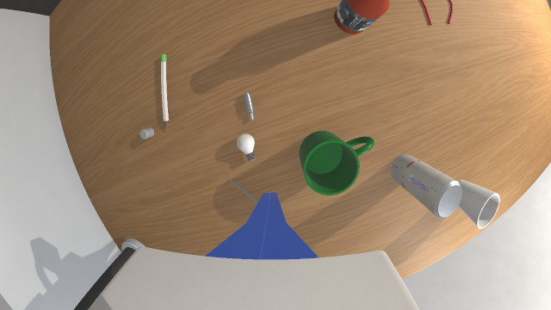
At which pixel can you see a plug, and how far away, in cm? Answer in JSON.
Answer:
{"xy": [249, 105], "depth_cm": 29.0}

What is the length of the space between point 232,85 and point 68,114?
44.3 cm

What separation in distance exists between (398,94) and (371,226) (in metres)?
0.247

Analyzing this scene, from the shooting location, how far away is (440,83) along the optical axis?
0.272 m

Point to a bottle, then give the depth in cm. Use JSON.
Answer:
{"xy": [359, 14], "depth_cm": 19.3}

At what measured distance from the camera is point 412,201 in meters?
0.334

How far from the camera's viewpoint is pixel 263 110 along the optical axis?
302 mm

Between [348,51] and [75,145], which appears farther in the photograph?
[75,145]

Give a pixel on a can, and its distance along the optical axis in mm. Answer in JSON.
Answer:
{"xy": [427, 185], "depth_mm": 214}

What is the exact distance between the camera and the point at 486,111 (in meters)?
0.274

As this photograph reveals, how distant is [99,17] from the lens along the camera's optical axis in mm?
254

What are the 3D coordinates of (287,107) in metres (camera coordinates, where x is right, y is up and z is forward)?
(0.019, 0.071, 0.299)

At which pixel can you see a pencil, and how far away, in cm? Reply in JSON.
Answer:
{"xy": [164, 89], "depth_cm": 28.9}

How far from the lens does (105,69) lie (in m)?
0.286

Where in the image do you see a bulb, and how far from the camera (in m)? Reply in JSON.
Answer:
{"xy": [246, 145], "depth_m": 0.290}

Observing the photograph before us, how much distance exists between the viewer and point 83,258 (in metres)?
0.284

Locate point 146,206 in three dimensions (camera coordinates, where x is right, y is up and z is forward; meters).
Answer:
(-0.267, -0.106, 0.359)

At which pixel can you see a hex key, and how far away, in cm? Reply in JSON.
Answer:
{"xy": [244, 191], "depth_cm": 33.3}

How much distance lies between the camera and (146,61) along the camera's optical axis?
0.931ft

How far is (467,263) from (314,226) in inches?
22.64

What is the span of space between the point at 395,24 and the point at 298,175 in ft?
1.006

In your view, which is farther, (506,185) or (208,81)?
(506,185)
